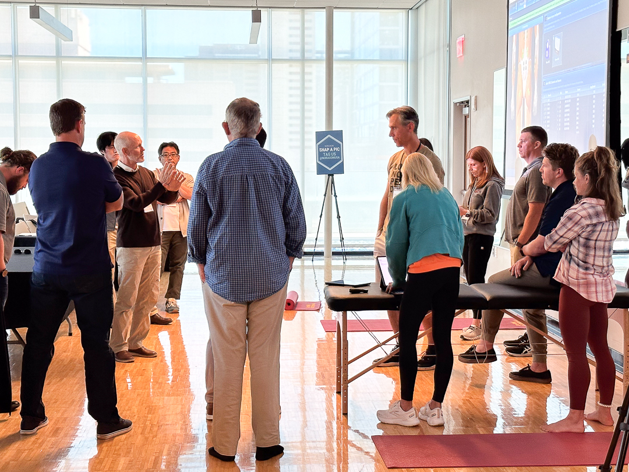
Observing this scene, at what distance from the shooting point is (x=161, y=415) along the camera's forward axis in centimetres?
352

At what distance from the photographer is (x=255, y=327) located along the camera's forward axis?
2.87 meters

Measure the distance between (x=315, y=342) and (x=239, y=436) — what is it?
2071 mm

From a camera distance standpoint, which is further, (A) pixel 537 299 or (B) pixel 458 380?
(B) pixel 458 380

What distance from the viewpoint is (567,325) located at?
330 cm

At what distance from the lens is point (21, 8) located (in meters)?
9.91

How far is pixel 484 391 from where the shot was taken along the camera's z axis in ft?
12.9

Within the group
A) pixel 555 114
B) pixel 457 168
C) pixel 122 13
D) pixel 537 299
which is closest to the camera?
pixel 537 299

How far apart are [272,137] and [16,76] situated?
408cm

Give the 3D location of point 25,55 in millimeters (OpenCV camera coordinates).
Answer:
(-4493, -2815, 10008)

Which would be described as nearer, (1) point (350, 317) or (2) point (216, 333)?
(2) point (216, 333)

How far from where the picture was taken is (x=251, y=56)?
10414 millimetres

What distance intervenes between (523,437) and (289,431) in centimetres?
118

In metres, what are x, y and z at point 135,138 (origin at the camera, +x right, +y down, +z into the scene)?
(-1.22, -0.66, 4.39)

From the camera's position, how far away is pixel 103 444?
10.3 ft

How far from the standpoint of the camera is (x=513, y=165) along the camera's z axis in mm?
6219

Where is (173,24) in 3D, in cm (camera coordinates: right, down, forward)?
(-226, -339, 1028)

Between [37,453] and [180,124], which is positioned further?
[180,124]

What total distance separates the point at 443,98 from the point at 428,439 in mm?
6431

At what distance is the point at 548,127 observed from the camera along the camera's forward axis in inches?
209

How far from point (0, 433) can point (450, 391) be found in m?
2.52

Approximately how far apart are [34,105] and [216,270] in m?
8.58

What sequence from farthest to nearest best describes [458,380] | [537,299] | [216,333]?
[458,380] → [537,299] → [216,333]
